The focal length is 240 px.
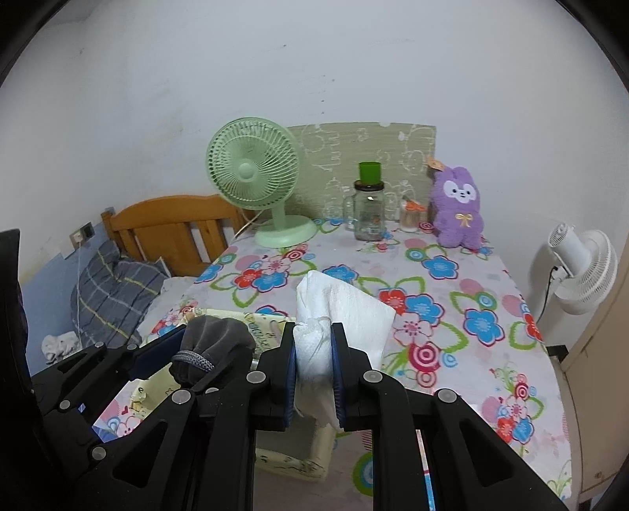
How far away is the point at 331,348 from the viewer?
107 mm

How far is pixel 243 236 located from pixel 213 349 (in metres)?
0.599

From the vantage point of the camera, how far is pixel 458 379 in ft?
0.836

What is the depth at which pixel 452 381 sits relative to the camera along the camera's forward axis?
0.255 m

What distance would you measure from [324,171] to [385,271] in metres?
0.356

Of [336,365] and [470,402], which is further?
[470,402]

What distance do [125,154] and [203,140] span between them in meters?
0.485

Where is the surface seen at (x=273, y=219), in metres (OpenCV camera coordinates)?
(-0.105, -0.135, 0.634)

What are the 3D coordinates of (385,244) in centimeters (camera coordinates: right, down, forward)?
(17.5, -6.1, 56.5)

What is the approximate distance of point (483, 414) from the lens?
0.203 m

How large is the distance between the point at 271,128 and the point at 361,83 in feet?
0.979

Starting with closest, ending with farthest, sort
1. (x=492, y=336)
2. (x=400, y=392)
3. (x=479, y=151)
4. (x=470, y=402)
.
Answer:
(x=400, y=392)
(x=470, y=402)
(x=492, y=336)
(x=479, y=151)

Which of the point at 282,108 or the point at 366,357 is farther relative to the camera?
the point at 282,108

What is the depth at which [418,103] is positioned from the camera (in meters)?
0.475

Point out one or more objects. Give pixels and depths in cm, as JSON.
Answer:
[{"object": "white cloth bag", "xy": [342, 311], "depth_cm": 14.5}]

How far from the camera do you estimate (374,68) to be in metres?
0.446

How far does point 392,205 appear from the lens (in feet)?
2.165

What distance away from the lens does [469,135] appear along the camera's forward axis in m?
0.477
